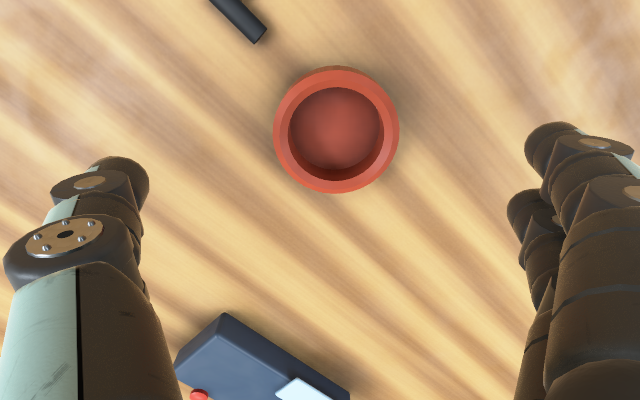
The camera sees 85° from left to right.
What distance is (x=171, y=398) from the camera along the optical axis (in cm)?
6.0

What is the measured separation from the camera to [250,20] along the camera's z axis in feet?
0.635

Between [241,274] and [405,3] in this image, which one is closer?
[405,3]

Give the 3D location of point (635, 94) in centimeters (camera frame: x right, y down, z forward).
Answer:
(19.6, -6.6, 21.8)

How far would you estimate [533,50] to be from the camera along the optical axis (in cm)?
20.7

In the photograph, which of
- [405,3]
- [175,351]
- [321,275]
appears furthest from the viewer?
[175,351]

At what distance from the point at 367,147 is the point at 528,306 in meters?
0.205

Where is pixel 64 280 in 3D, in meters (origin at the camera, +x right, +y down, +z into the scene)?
(-0.055, 0.017, 0.075)

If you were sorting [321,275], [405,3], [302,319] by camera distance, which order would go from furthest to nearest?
[302,319] > [321,275] > [405,3]

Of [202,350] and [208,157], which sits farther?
[202,350]

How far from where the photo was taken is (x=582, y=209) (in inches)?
3.42

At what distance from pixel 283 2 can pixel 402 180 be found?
135mm

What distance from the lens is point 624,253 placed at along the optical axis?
0.205 ft

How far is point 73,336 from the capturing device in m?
0.062

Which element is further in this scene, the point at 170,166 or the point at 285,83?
the point at 170,166

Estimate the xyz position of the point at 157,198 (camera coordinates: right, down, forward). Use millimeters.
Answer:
(-118, -1, 256)

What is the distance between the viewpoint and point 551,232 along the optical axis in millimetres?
125

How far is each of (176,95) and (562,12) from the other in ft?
0.762

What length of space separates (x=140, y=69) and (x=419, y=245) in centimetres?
22.7

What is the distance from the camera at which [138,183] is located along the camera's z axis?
141 millimetres

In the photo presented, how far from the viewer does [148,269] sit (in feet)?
0.938

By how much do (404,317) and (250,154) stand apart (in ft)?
0.635

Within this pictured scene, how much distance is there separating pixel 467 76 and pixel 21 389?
0.235 metres
